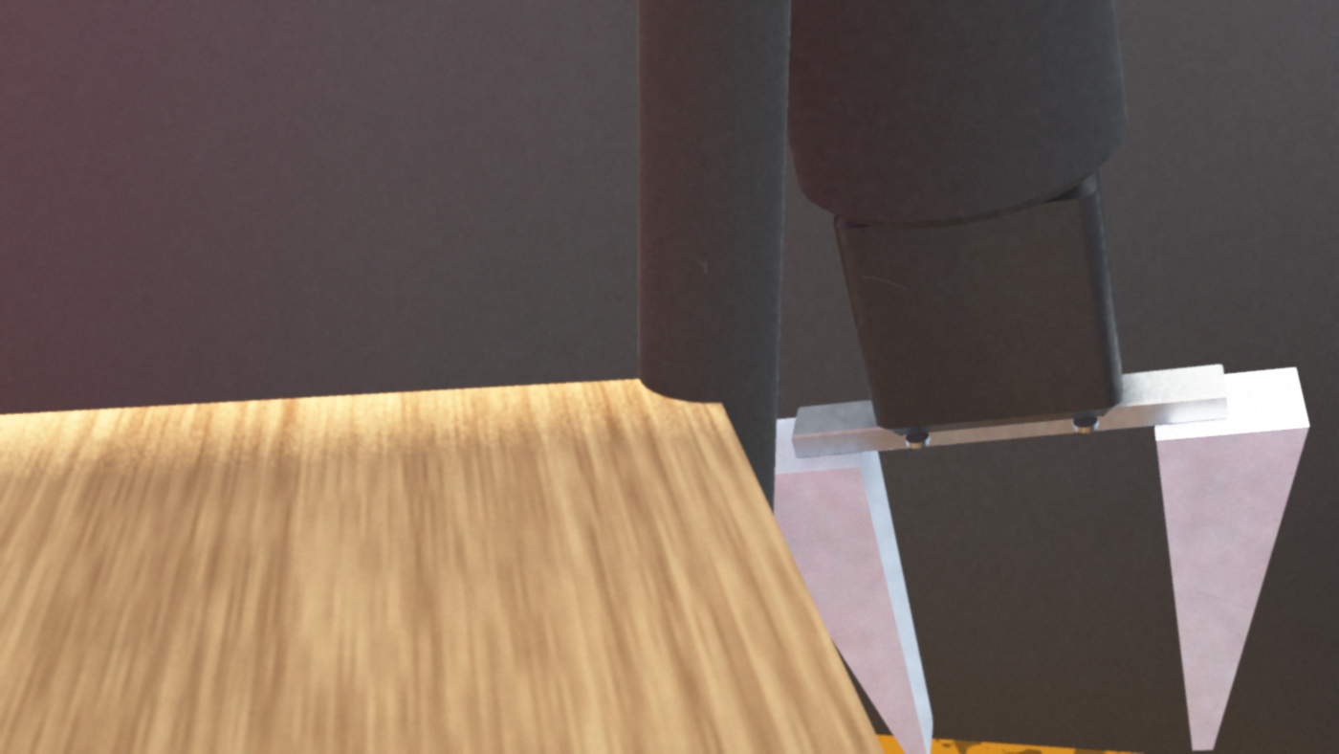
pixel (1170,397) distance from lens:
33.2 centimeters
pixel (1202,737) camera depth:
37.4 centimeters
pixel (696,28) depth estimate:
22.2 centimeters
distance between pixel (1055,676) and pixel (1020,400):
28.9 centimeters
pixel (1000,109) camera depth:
28.2 centimeters
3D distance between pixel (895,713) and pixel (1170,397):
10.4 centimeters
